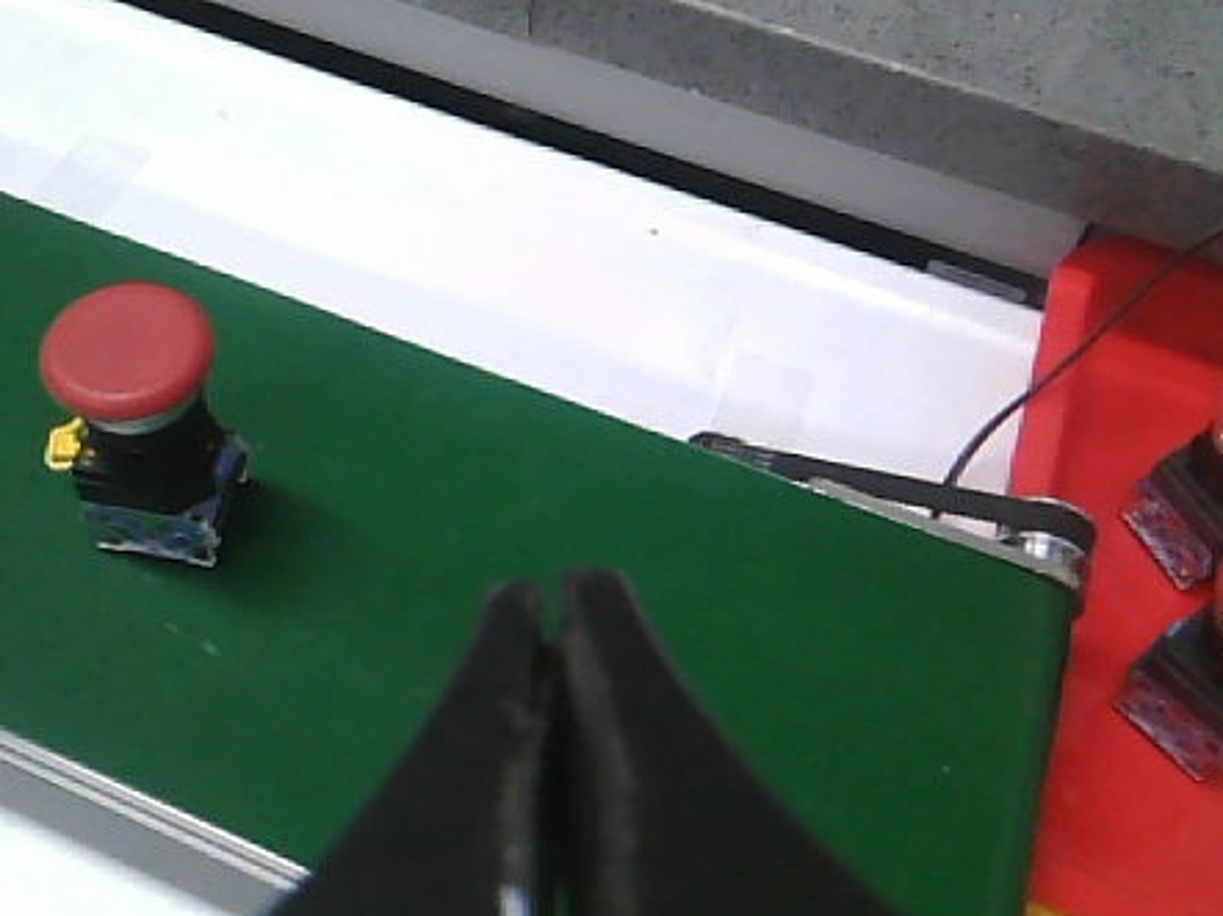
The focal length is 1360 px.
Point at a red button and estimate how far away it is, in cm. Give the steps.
Position in the image: (131, 347)
Endpoints: (41, 373), (210, 331)
Apparent size = √((210 − 41)² + (373 − 331)²) = 174 px
Actual size ≈ 3.6 cm
Distance from the camera = focal length × actual size / apparent size = 1360 × 3.6 / 174 = 28.1 cm
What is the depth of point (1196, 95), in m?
0.47
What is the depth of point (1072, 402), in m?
0.49
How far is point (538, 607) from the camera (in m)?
0.11
